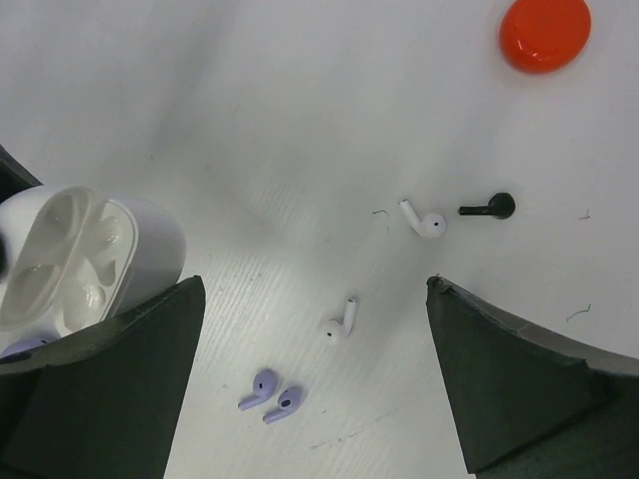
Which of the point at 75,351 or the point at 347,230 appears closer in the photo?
the point at 75,351

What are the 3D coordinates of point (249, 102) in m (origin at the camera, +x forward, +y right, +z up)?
(0.271, -0.048, 0.095)

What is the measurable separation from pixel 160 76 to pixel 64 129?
8.4 centimetres

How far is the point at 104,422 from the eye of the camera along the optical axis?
0.080 m

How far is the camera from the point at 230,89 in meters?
0.274

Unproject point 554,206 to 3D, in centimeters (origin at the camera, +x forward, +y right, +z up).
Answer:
(24.0, 14.5, 2.0)

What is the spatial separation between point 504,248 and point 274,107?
0.177 metres

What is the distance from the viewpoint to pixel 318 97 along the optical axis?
0.264 metres

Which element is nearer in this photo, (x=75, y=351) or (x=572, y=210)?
(x=75, y=351)

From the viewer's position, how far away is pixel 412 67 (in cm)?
25.5

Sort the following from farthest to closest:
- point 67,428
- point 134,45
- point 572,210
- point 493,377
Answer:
point 134,45, point 572,210, point 493,377, point 67,428

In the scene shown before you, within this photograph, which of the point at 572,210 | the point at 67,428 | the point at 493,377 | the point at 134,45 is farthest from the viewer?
the point at 134,45

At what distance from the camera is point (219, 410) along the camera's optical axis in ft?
0.881

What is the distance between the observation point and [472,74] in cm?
25.0

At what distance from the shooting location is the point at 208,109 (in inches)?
10.86

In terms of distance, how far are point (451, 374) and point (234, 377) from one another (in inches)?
7.22

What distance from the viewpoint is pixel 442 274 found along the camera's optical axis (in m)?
0.249

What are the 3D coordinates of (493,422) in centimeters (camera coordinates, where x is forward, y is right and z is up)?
(9.4, 4.2, -4.4)

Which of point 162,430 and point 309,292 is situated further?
point 309,292

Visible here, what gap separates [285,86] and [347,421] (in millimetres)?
228

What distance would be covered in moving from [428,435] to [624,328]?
13.5cm

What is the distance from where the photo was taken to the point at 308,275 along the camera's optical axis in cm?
26.2

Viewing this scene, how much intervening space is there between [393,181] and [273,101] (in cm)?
9.8
